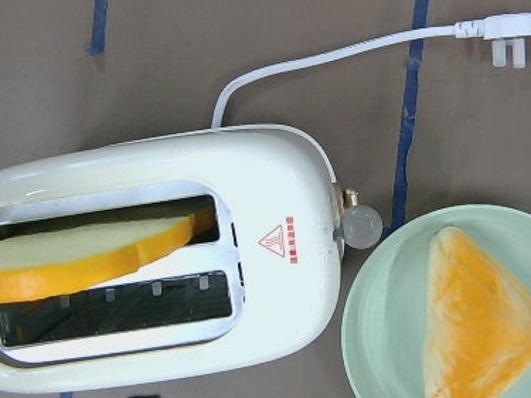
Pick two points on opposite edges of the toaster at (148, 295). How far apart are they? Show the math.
Actual size: about 13.1 cm
Opposite edges: (123, 143), (163, 380)
Size in pixels = sqrt((163 - 123)^2 + (380 - 143)^2) = 240 px
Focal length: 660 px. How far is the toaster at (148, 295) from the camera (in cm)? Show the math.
Depth = focal length * actual size / size in pixels = 660 * 13.1 / 240 = 36.0 cm
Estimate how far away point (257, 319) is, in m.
0.351
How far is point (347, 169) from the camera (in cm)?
50.0
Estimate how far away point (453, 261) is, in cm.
46.5
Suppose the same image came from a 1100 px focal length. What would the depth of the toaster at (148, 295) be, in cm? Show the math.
Depth = focal length * actual size / size in pixels = 1100 * 13.1 / 240 = 60.0 cm
